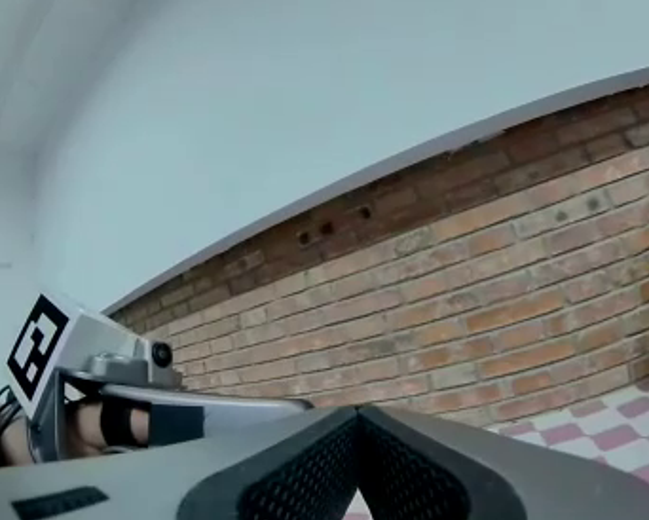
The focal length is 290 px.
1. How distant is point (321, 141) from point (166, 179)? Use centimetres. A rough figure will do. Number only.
60
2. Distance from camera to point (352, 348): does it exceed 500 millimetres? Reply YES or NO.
YES
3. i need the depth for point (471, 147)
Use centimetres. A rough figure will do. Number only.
62
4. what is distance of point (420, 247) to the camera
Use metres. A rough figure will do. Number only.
0.68
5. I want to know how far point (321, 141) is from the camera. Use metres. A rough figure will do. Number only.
0.65
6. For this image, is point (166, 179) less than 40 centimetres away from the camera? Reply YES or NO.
NO
